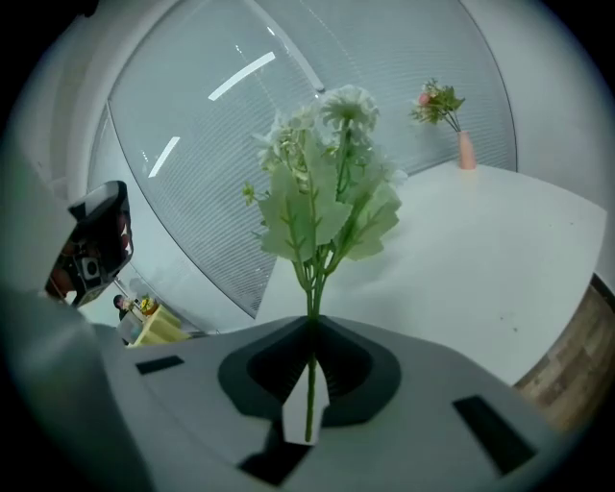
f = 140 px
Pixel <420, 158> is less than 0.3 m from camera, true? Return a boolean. false
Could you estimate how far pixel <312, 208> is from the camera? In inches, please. approximately 3.9 in
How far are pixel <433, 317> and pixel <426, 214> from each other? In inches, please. approximately 9.8 in
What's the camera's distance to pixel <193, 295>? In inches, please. approximately 37.7 in
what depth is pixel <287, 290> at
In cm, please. approximately 30.8 cm
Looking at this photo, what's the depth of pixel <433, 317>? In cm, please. approximately 13.3 cm
